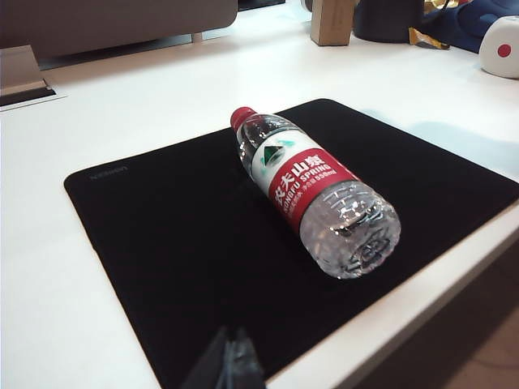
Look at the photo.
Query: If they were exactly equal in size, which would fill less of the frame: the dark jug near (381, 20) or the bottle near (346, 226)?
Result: The dark jug
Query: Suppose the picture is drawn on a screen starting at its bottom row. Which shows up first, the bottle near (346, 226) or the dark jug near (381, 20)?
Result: The bottle
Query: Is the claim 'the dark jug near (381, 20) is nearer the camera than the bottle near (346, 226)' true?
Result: No
